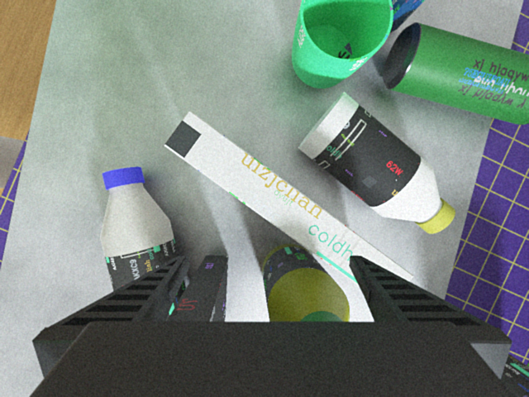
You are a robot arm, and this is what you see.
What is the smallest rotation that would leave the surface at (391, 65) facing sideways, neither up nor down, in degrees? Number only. 0
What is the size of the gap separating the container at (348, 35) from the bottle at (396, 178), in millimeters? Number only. 12
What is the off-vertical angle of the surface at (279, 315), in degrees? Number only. 26
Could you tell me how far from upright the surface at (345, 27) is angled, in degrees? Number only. 6
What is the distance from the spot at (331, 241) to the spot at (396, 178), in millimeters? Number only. 90
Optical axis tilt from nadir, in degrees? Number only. 4
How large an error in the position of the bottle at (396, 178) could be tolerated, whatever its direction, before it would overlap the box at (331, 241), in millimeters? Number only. 32
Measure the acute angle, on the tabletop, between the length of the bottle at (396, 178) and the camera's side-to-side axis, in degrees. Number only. 39
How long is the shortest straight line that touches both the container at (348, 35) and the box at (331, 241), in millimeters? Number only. 89
